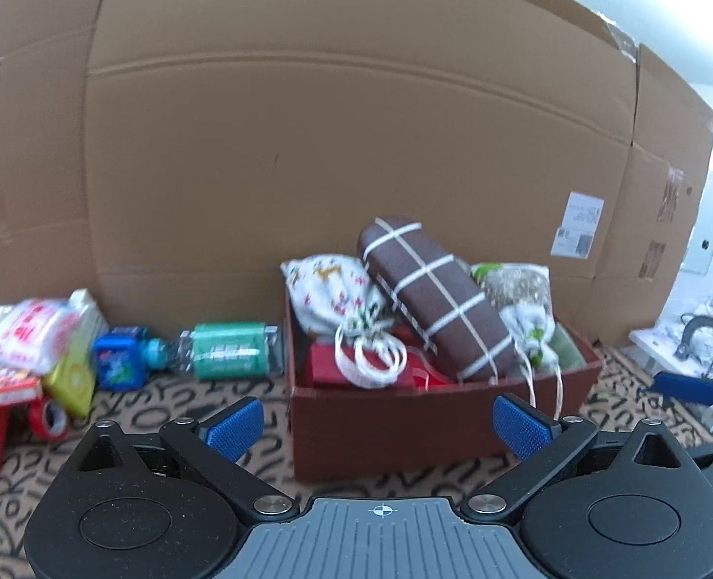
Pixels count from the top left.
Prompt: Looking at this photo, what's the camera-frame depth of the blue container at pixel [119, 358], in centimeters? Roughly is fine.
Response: 32 centimeters, roughly.

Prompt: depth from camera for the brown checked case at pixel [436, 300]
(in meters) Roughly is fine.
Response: About 0.26 meters.

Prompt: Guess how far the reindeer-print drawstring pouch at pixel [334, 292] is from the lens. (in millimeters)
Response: The depth is 272 millimeters.

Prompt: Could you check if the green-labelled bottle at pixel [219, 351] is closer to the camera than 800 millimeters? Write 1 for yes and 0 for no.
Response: 1

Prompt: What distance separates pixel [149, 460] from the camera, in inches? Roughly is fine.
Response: 3 inches.

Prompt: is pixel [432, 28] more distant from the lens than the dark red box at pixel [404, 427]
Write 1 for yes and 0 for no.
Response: 1

